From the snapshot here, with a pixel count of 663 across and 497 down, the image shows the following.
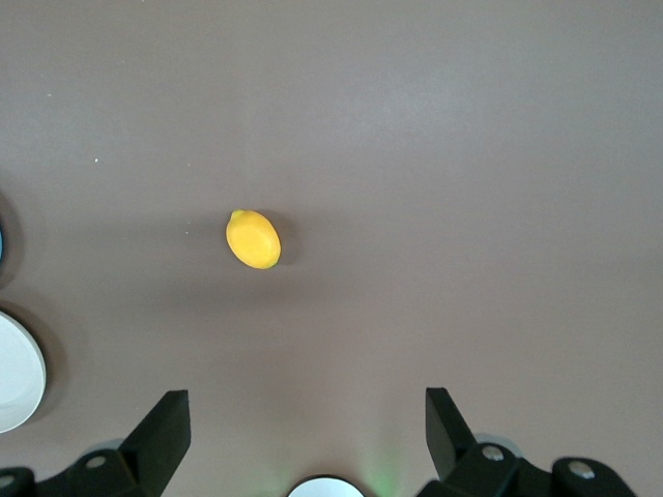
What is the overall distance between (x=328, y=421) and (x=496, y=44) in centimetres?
60.9

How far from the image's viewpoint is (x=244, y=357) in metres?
0.63

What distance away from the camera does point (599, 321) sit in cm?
60.8

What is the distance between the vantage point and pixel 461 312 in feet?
1.99

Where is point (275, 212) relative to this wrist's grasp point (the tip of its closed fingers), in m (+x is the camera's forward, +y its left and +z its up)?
(0.412, 0.074, 0.113)

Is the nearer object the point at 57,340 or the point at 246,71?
the point at 246,71

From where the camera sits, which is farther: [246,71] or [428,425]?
[246,71]

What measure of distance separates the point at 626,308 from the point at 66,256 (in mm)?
847

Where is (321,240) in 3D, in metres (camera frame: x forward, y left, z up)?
(0.585, 0.018, 0.014)

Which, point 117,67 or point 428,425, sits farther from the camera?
point 117,67

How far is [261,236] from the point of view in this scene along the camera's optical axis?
0.53 m

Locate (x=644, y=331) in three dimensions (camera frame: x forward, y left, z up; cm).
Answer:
(61.2, -47.9, -12.6)

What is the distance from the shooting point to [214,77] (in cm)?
53.4

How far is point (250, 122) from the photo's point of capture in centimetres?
54.7

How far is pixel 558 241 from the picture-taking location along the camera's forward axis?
0.58 m

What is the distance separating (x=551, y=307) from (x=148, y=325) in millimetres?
618

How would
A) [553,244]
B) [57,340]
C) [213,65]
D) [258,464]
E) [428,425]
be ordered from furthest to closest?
[258,464], [57,340], [553,244], [213,65], [428,425]

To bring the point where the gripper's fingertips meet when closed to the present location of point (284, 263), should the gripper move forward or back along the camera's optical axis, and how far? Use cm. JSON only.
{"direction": "forward", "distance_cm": 43.0}

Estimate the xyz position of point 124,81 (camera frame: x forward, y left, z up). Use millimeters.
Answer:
(537, 283, 228)

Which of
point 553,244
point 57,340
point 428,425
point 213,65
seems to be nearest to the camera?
point 428,425

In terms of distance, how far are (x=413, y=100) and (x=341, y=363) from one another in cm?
40.2

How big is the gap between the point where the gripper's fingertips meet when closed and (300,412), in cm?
53.0

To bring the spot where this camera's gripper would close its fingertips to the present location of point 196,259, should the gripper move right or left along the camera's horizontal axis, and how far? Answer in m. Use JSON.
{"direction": "left", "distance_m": 0.193}

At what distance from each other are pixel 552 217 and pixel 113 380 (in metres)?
0.72

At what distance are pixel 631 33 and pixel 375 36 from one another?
331 millimetres

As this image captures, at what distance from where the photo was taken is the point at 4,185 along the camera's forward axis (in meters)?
0.57

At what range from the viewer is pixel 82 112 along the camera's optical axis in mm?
546
